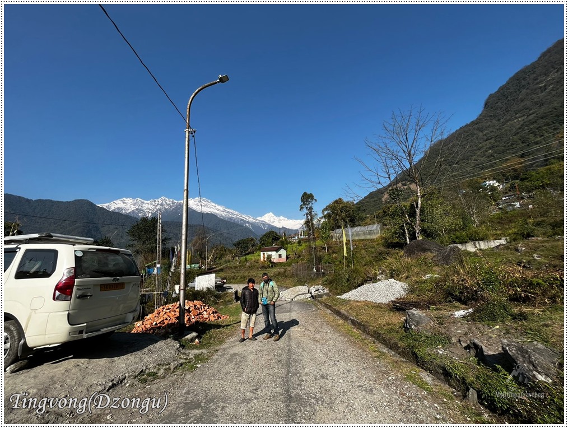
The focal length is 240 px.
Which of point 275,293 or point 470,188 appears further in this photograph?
point 470,188

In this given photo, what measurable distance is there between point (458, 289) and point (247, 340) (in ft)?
19.7

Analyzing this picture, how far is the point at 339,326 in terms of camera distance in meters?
7.48

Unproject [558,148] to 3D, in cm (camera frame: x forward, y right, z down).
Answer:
(4244, 4790, -1140)

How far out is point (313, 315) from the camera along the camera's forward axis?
948 centimetres

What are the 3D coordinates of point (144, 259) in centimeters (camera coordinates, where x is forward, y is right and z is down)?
(4169, -2398, 783)

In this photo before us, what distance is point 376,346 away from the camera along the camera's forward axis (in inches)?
214

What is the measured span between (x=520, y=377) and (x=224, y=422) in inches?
141

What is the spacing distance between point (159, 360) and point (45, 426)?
6.57 feet

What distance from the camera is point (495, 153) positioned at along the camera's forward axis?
172 feet

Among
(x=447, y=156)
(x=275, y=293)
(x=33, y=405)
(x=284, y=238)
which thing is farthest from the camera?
(x=284, y=238)

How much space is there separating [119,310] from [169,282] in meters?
13.3

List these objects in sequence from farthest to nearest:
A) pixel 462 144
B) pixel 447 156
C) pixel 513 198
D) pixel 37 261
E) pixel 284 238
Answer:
pixel 284 238
pixel 513 198
pixel 462 144
pixel 447 156
pixel 37 261

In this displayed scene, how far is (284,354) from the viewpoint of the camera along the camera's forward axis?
209 inches

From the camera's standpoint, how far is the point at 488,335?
4188 millimetres

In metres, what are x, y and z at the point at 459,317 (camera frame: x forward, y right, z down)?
(5.47, 3.94, 2.33)

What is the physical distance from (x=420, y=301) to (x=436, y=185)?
1394 centimetres

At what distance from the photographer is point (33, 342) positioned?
3.72m

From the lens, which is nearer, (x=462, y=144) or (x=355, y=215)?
(x=462, y=144)

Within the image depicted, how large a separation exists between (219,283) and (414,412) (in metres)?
21.7

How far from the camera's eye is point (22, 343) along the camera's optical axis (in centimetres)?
374

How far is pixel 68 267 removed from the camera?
390 centimetres

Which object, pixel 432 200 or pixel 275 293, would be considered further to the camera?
pixel 432 200
